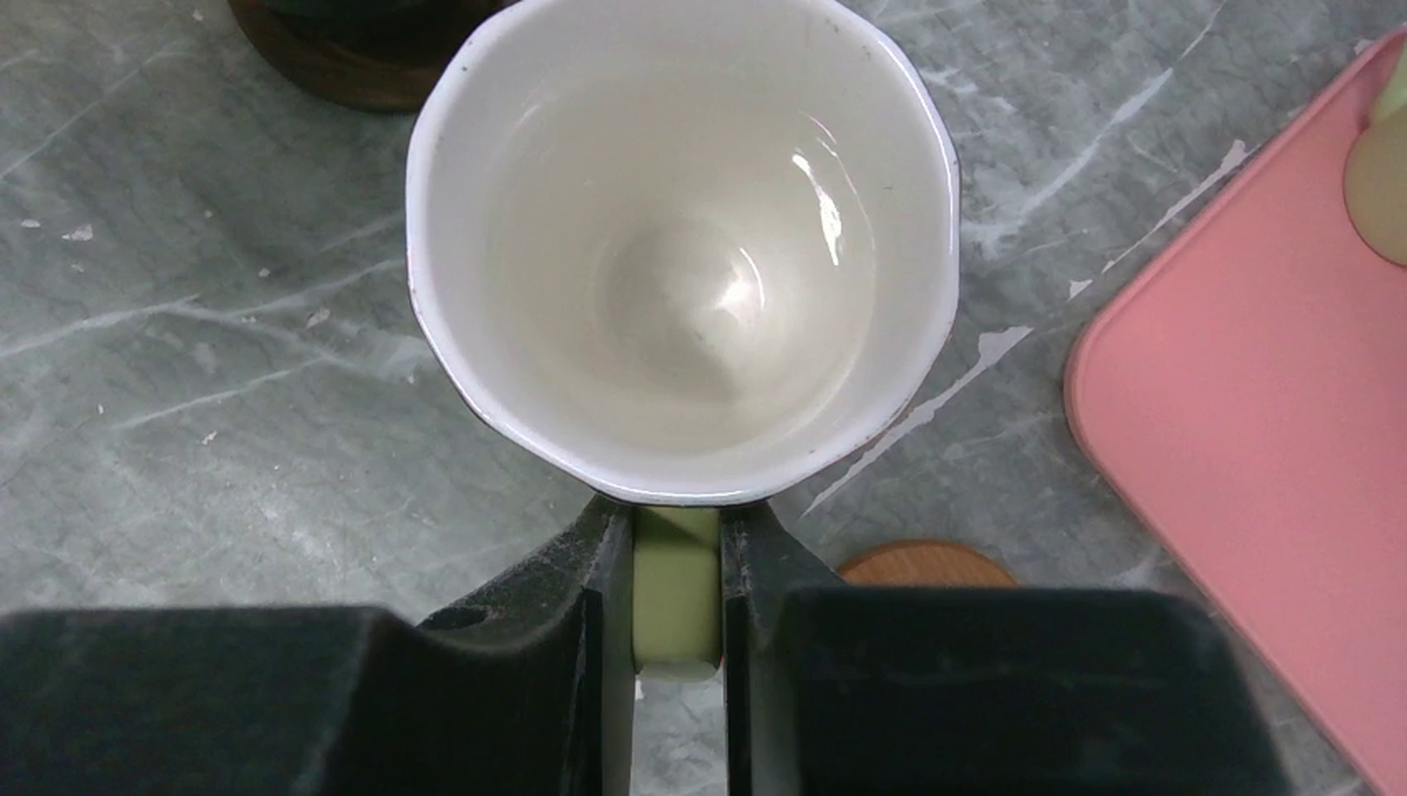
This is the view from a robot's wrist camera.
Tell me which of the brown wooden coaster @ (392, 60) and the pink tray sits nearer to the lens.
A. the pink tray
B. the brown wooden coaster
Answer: B
